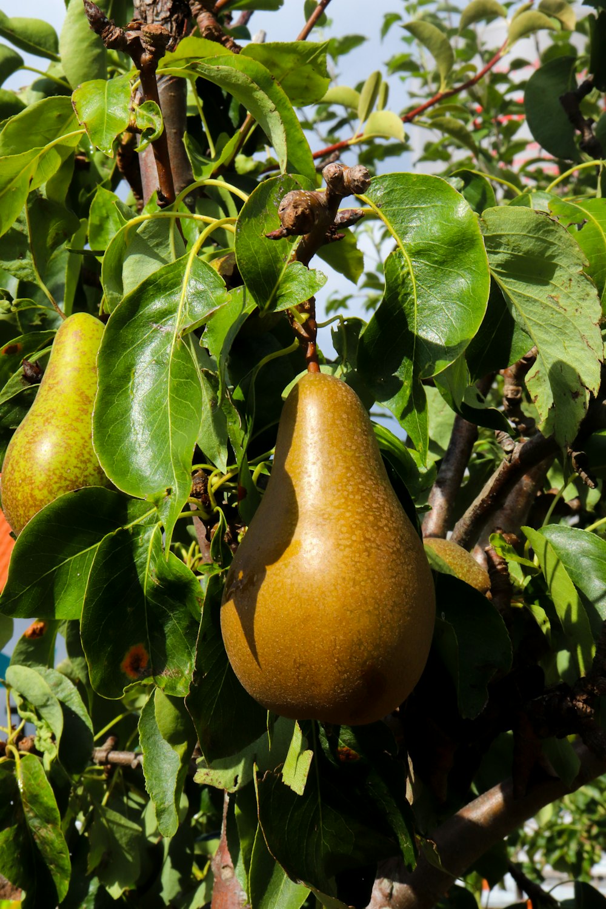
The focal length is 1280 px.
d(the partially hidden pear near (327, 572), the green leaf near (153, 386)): 9.6 cm
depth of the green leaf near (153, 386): 46.8 cm
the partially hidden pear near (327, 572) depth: 43.6 cm
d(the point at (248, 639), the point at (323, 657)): 3.1 cm
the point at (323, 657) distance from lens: 43.2 cm
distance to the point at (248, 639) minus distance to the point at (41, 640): -25.1 cm
